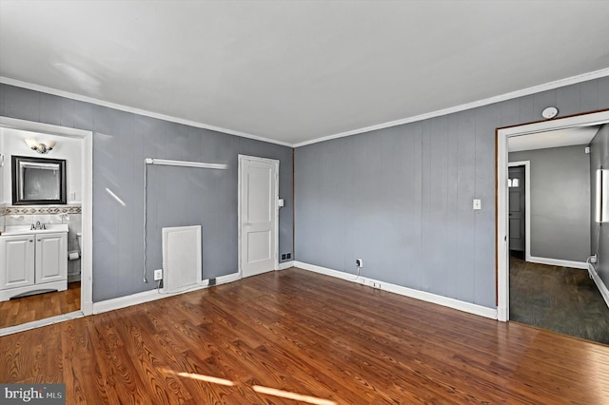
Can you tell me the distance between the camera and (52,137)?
173 inches

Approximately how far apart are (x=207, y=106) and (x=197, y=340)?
2699 millimetres

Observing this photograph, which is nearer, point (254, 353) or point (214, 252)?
point (254, 353)

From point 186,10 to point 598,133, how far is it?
248 inches

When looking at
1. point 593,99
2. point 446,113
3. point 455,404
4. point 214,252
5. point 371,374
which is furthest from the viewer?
point 214,252

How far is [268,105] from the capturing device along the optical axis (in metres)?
3.42

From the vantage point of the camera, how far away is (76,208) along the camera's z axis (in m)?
4.58

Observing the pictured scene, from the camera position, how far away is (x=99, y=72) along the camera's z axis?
2557 millimetres

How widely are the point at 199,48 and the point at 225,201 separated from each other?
8.94 feet

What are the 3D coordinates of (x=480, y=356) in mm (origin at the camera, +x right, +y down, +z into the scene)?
(1536, 1353, 2385)

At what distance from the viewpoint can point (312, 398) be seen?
74.2 inches

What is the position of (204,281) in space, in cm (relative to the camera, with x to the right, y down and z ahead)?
(-156, 124, 424)

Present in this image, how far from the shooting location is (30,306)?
3.44 meters

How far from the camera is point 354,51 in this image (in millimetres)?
2197

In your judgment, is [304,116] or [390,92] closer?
[390,92]

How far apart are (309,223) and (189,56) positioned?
143 inches

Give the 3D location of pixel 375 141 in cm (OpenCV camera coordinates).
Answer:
(112, -97, 432)

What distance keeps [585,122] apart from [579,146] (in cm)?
399

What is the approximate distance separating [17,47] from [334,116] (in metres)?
3.19

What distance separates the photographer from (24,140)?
4.18 m

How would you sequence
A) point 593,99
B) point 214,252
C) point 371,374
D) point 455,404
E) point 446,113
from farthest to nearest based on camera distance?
point 214,252, point 446,113, point 593,99, point 371,374, point 455,404

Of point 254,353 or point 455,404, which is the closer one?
point 455,404

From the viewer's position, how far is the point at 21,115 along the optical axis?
279 cm
